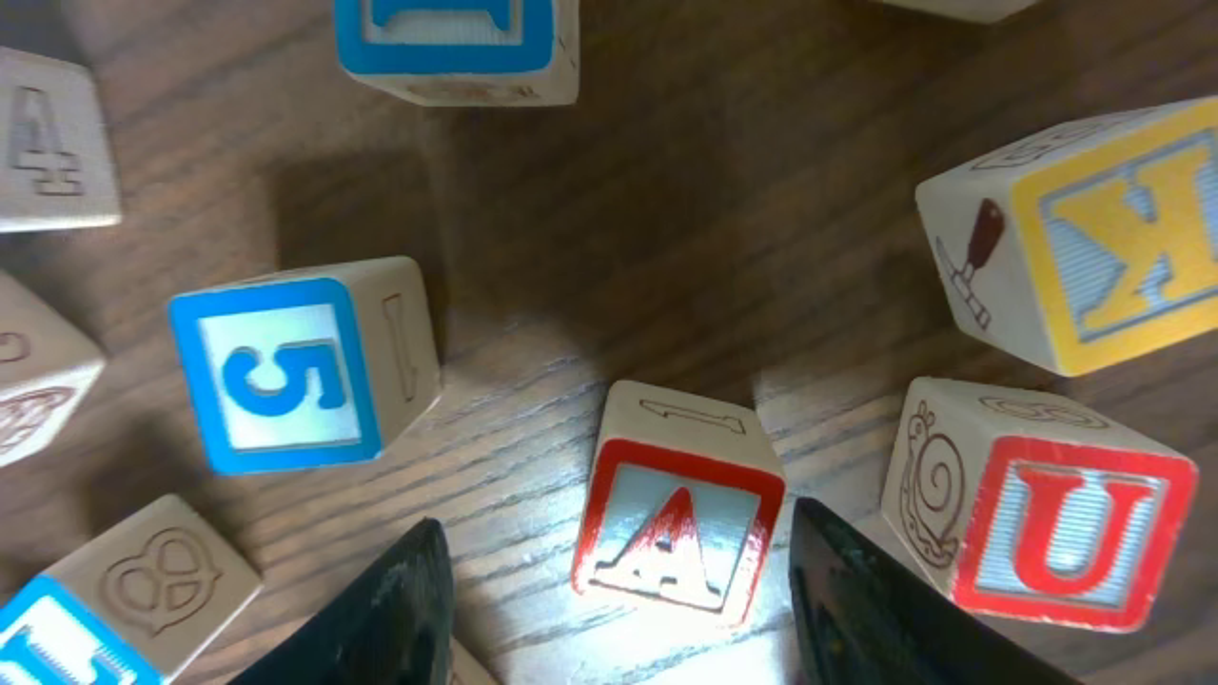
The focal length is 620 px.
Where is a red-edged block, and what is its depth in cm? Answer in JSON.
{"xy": [1051, 469], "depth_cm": 9.1}
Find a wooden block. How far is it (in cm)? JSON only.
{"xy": [1072, 219], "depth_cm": 8.3}
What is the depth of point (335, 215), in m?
0.121
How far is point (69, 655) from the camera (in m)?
0.111
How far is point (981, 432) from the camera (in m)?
0.094
